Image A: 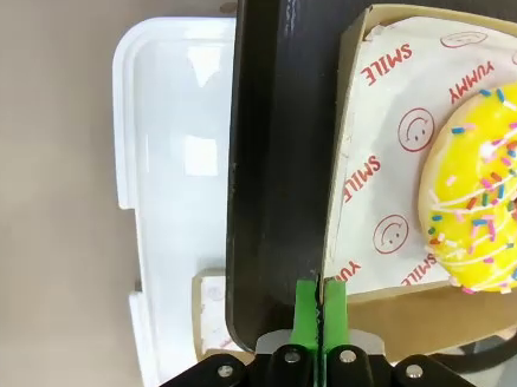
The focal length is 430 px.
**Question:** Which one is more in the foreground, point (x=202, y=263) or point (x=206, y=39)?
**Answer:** That's point (x=206, y=39).

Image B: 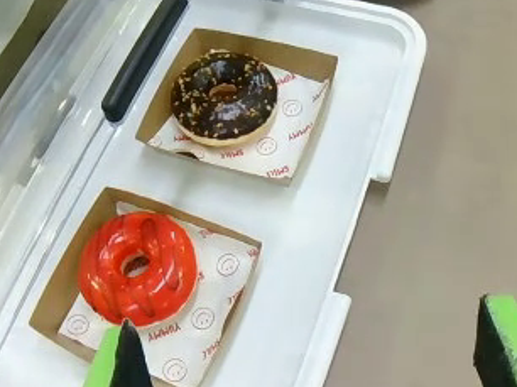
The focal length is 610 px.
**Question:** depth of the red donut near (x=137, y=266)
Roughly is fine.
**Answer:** Close to 459 mm.

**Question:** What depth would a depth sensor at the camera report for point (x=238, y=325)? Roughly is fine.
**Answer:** It's 453 mm away.

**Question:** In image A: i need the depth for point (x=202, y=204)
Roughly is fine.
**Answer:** 430 mm or so.

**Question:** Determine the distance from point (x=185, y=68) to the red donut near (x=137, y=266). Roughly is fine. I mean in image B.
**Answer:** Just about 187 mm.

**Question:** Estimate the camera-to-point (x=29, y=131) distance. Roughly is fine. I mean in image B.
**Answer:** Maybe 331 mm.

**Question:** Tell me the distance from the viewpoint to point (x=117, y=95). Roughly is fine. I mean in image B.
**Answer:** It's 318 mm away.

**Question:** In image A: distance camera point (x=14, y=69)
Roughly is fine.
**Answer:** Point (x=14, y=69) sits about 379 mm away.

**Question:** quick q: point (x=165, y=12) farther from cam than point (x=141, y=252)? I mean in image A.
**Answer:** No.

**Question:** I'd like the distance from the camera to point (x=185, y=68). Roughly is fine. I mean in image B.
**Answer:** Close to 538 mm.

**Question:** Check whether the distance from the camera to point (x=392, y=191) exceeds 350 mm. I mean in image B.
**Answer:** Yes.

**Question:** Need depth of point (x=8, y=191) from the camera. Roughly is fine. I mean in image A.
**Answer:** 421 mm, roughly.

